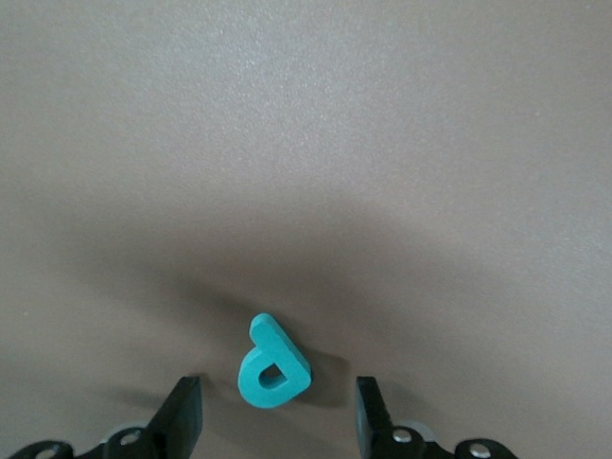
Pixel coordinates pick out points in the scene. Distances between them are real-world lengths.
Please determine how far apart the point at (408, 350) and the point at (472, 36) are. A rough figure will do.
about 5 inches
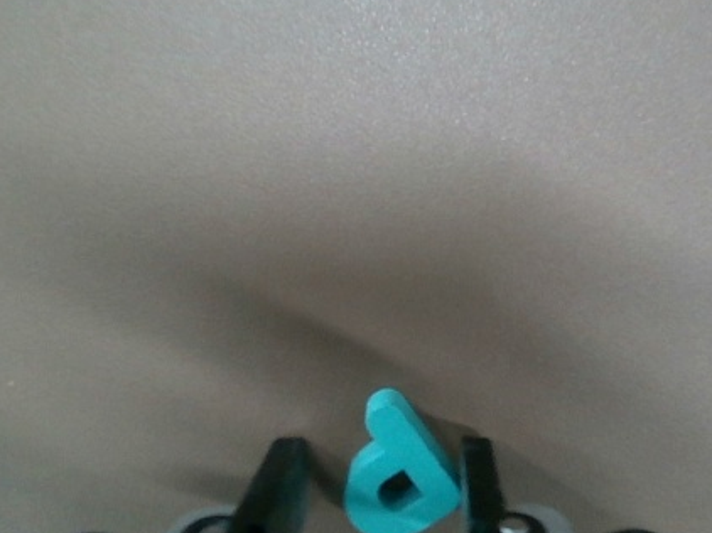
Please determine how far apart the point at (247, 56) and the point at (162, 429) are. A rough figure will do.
about 4 inches
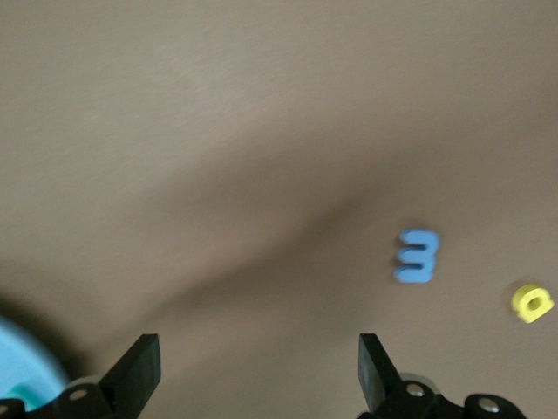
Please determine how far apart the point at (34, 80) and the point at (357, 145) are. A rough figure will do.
about 7 inches
